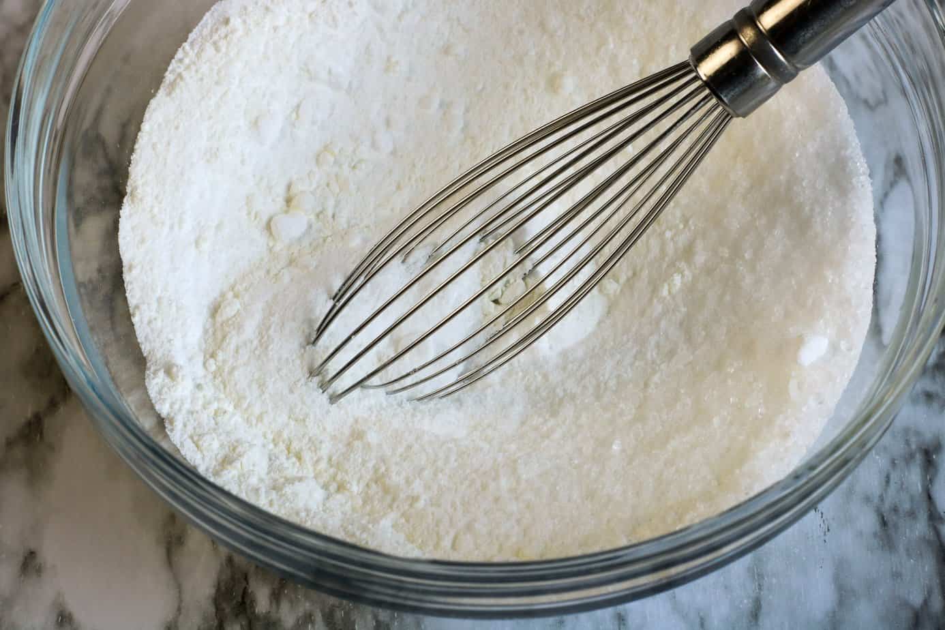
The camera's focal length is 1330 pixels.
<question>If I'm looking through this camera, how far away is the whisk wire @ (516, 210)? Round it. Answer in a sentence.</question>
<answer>From the lens, the whisk wire @ (516, 210) is about 13 inches away.</answer>
